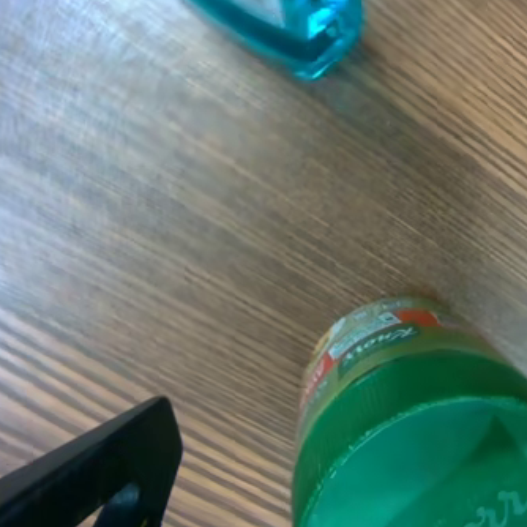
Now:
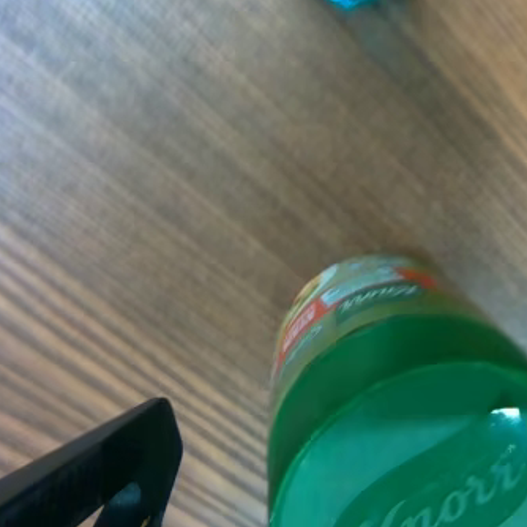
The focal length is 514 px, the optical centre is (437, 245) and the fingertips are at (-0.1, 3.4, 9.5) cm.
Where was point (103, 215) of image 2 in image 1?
[126, 309]
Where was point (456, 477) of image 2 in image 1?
[466, 509]
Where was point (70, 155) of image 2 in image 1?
[90, 260]
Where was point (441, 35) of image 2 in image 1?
[403, 84]
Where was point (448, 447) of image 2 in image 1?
[451, 482]
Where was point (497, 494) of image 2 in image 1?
[510, 521]
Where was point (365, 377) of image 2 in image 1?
[368, 421]
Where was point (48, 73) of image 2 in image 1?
[60, 191]
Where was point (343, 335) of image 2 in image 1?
[346, 384]
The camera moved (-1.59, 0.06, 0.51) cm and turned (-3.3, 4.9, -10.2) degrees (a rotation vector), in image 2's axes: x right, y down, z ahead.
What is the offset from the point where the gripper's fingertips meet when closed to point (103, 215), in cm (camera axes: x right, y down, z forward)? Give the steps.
In image 1: (126, 309)
Lens distortion: small
With the camera's turn undone = (126, 309) rotated by (3.3, -4.9, 10.2) degrees = (59, 219)
Shift in x = 59 − 103 = -44 px
Pixels from centre = 59 − 437 = -378 px
Depth = (focal length × move right − pixels from centre × move ahead) / shift = (514 × (-1.59) − (-378) × 0.51) / (-44) = (-817.26 − (-192.78)) / (-44) = -624.48 / (-44) = 14.2 cm
Right of the camera ≈ -9.4 cm
Down from the camera ≈ -0.9 cm
From the fingertips = (right, down, depth) − fingertips = (-9.4, -0.9, 14.2) − (-0.1, 3.4, 9.5) = (-9.3, -4.3, 4.7) cm
Is that point where the fingertips would close? no
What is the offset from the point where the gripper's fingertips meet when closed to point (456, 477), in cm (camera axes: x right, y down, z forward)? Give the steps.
In image 1: (466, 509)
Lens distortion: small
With the camera's turn undone = (466, 509) rotated by (3.3, -4.9, 10.2) degrees = (379, 470)
Shift in x = 379 − 456 = -77 px
Pixels from centre = 379 − 437 = -58 px
Depth = (focal length × move right − pixels from centre × move ahead) / shift = (514 × (-1.59) − (-58) × 0.51) / (-77) = (-817.26 − (-29.58)) / (-77) = -787.68 / (-77) = 10.2 cm
Right of the camera = (x − centre x) × depth / focal length = (456 − 437) × 10.2 / 514 = 0.4 cm
Down from the camera = (y − centre y) × depth / focal length = (477 − 245) × 10.2 / 514 = 4.6 cm
From the fingertips = (right, down, depth) − fingertips = (0.4, 4.6, 10.2) − (-0.1, 3.4, 9.5) = (0.5, 1.2, 0.7) cm
Is that point where the fingertips would close? maybe
